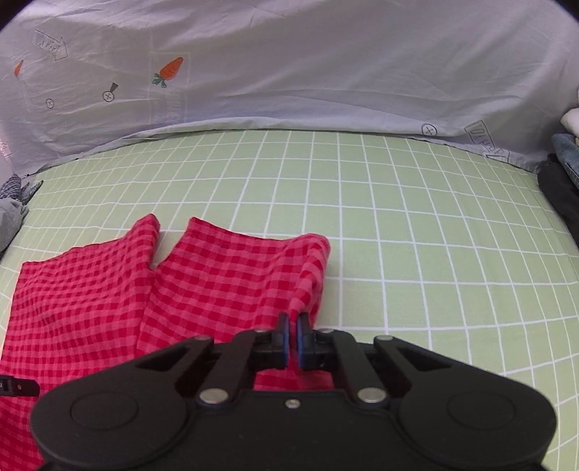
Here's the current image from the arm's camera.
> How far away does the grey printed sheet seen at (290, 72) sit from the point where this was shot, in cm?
36.1 centimetres
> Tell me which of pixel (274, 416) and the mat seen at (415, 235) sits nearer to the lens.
pixel (274, 416)
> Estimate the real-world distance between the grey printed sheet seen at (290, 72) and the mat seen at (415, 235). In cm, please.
31.5 centimetres
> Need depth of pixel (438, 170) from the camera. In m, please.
0.337 metres
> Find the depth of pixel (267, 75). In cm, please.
36.6 centimetres
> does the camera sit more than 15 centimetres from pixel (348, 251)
yep
